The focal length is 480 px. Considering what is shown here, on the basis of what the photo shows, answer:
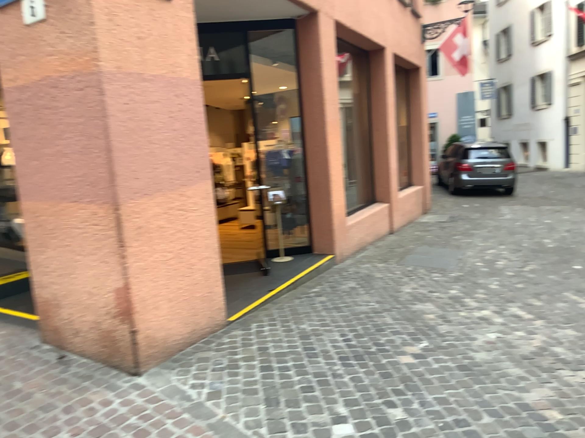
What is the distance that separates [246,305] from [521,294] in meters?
2.70

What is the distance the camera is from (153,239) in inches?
123

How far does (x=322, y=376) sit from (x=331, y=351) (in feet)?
1.27

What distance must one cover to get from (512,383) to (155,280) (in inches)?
89.5

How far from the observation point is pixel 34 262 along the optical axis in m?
3.38

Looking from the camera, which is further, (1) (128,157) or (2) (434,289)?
(2) (434,289)

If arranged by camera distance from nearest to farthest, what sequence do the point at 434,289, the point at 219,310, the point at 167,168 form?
the point at 167,168 → the point at 219,310 → the point at 434,289

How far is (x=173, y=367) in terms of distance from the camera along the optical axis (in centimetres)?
308

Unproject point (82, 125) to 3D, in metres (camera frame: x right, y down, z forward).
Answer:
(-1.22, -0.56, 2.88)

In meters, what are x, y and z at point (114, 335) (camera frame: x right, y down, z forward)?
(-1.08, 0.73, 3.02)

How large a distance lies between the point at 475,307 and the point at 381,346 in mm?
1384

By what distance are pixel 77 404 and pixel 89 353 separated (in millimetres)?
589

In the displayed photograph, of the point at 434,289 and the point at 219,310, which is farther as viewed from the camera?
the point at 434,289

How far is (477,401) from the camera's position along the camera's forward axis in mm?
2623

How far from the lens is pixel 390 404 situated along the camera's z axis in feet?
8.50

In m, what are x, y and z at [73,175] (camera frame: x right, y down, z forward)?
(-1.32, -0.27, 2.97)

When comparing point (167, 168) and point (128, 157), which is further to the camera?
point (167, 168)

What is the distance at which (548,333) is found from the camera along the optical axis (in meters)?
3.71

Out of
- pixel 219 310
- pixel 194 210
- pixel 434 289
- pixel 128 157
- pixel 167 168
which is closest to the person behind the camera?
pixel 128 157

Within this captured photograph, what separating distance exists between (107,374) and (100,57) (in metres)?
1.90

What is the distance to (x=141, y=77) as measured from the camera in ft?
9.96

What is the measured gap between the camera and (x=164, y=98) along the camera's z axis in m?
3.22

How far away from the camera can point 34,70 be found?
3.00m
